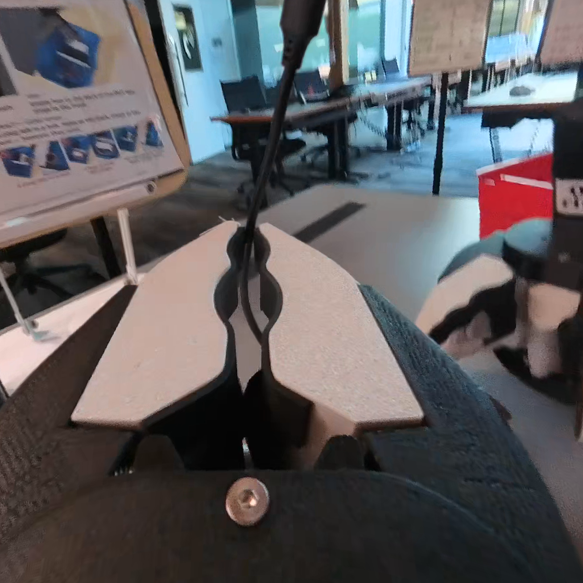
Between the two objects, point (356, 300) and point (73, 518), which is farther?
point (356, 300)

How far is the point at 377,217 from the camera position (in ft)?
2.243

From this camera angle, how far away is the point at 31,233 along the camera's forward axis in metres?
0.324

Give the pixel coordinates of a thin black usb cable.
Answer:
[267,150]

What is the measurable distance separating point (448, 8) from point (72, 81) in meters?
1.400

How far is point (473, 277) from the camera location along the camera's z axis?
9.39 inches

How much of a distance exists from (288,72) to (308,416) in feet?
0.306

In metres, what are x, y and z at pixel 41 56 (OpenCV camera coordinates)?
(-0.250, -0.235, 0.309)

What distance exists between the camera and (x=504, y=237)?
25.9 centimetres

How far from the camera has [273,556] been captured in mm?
48

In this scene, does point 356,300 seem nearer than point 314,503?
No

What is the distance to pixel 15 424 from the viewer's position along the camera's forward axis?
0.061m

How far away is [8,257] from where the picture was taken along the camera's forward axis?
4.487 feet

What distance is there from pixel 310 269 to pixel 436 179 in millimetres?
1644

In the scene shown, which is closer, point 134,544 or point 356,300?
point 134,544

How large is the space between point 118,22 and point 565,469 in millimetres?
566

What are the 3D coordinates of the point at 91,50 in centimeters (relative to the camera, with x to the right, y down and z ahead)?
(-21.6, -26.2, 34.0)

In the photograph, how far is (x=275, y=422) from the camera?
8.0 centimetres
